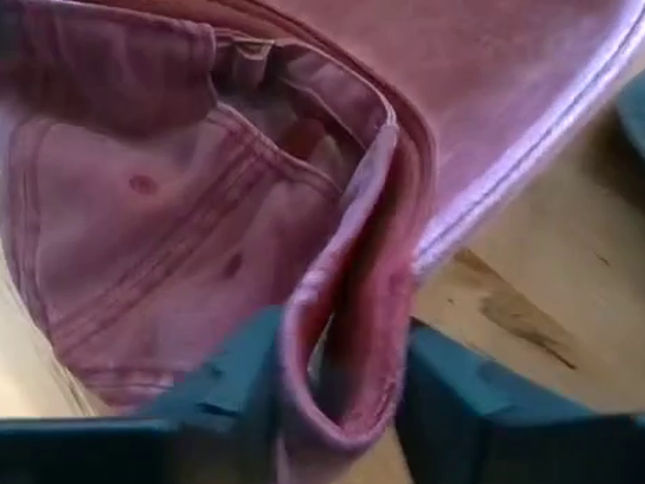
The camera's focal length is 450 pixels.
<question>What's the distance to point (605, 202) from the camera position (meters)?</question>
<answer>Approximately 0.150 meters.</answer>
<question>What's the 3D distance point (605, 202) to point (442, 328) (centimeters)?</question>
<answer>Approximately 6.6 centimeters.</answer>
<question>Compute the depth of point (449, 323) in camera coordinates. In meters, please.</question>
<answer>Approximately 0.147 meters.</answer>
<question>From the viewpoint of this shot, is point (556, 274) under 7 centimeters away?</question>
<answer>Nope.</answer>
